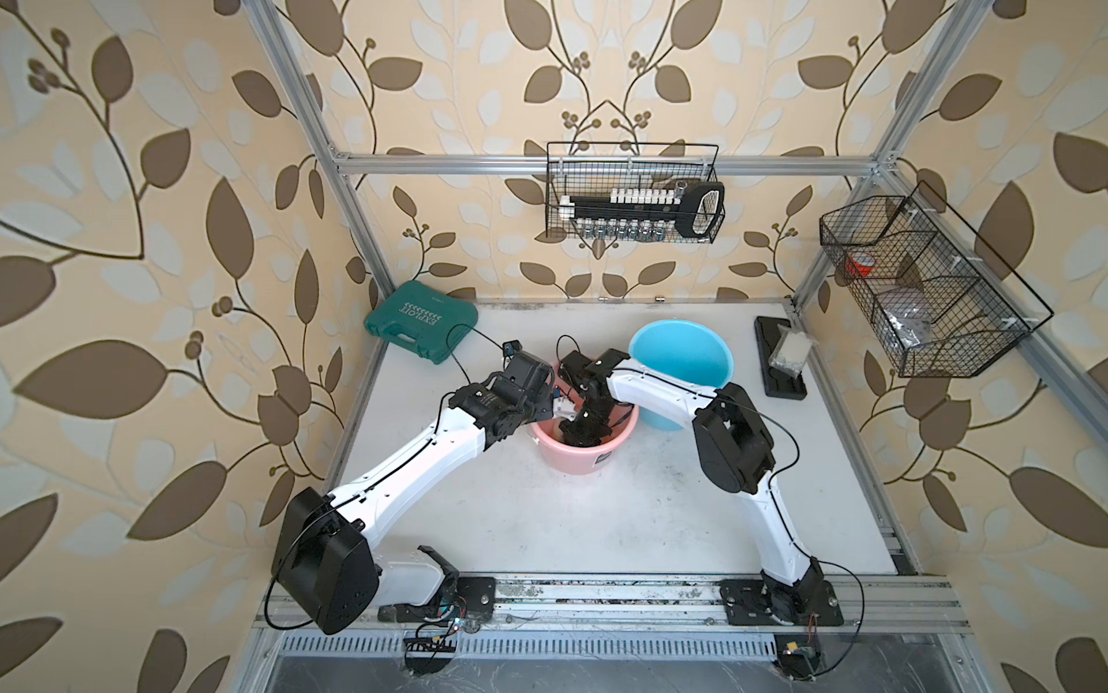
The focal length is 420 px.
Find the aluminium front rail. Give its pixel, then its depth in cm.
(527, 605), 75.6 cm
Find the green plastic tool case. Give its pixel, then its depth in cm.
(427, 317), 112.3 cm
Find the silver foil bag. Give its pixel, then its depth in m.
(912, 325), 0.734 m
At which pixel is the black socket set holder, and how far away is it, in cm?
(696, 209), 85.3 cm
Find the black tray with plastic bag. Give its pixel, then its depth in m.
(784, 351), 1.040 m
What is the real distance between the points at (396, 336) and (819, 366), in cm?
113.0
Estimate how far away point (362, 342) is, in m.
1.095
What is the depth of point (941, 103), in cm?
80.1
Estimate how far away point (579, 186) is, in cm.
95.8
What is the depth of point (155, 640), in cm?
56.2
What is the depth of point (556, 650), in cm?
70.9
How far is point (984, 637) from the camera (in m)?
0.713
